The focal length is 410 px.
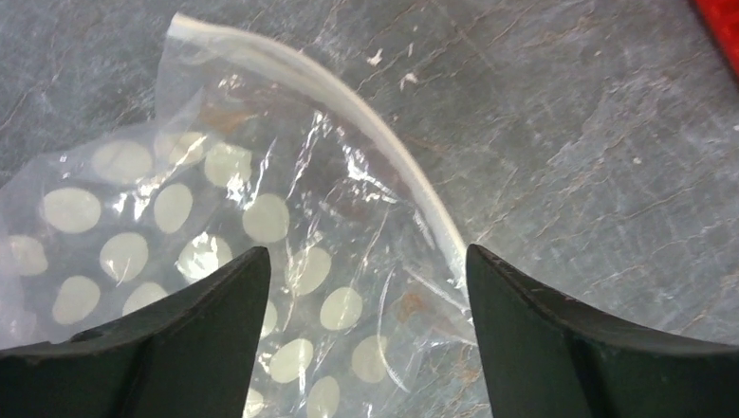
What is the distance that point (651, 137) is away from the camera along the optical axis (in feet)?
0.875

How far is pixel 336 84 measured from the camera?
0.253 meters

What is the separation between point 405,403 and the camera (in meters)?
0.273

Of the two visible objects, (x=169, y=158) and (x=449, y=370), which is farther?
(x=449, y=370)

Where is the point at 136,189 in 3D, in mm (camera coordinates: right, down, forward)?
(-143, -12, 250)

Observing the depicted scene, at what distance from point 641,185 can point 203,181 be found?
283 millimetres

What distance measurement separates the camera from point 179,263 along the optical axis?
25.4 centimetres

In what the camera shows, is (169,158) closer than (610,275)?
Yes

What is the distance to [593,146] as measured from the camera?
265 mm

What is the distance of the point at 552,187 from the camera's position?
0.872 ft

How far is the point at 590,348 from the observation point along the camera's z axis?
0.067m

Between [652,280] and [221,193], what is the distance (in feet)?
0.949

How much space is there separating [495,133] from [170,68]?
0.673 ft

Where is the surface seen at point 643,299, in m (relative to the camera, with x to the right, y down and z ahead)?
(0.186, 0.062, 0.276)

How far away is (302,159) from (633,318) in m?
0.246

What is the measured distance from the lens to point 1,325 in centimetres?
25.3

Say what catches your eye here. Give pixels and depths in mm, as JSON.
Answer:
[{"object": "bag", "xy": [366, 261], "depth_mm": 262}]
